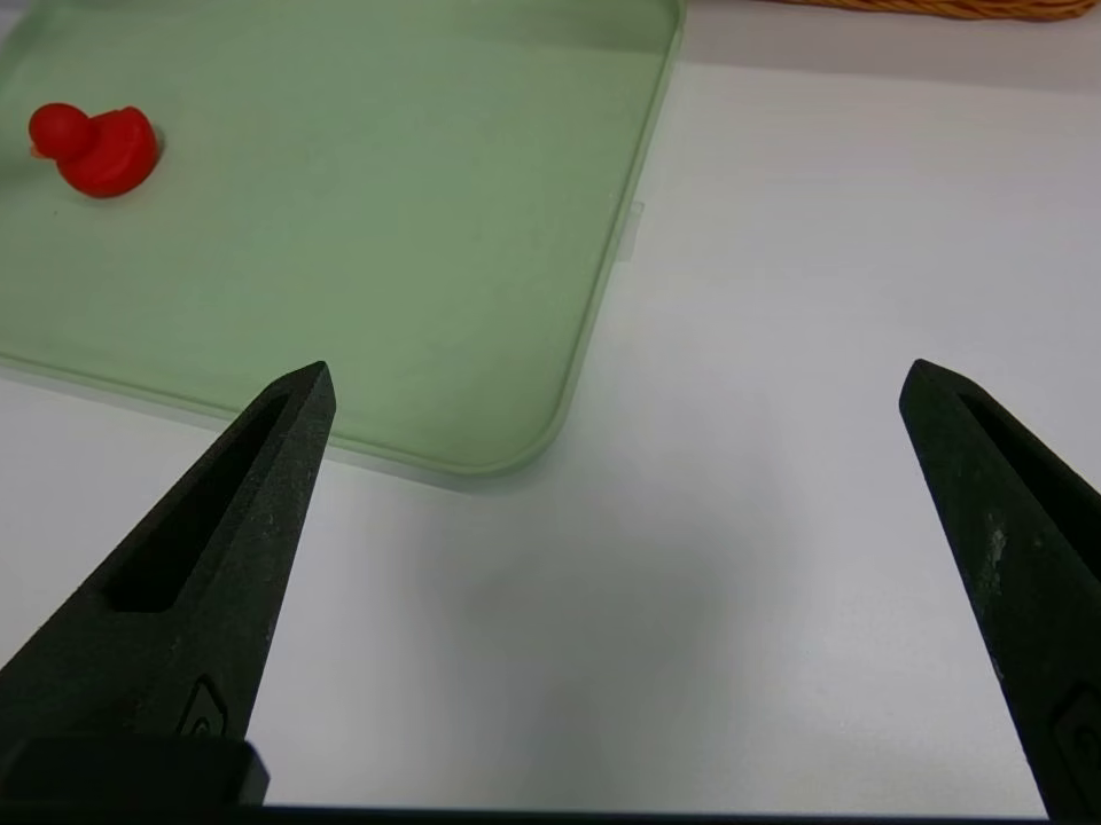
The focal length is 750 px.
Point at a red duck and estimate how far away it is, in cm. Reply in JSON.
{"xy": [99, 147], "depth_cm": 35.6}
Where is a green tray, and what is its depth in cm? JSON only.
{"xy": [368, 225], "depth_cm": 33.6}
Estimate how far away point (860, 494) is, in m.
0.256
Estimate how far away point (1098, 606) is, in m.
0.071
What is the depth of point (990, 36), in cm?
32.6
